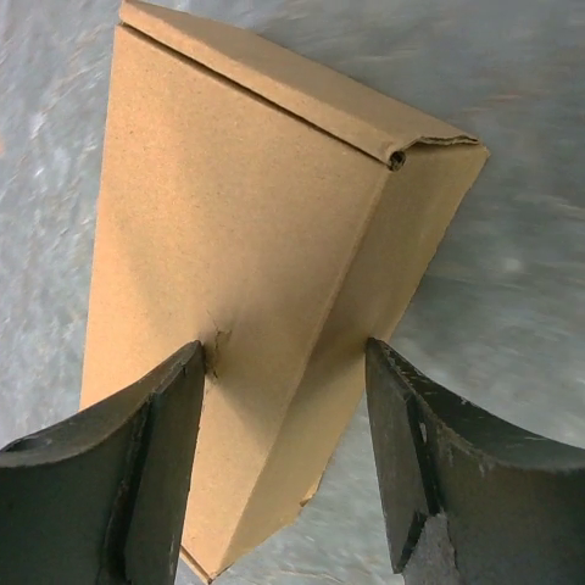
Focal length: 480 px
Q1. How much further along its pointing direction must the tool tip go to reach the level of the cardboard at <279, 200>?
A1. 0.6 cm

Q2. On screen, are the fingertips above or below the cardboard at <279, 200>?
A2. below

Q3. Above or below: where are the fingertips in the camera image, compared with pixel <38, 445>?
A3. above

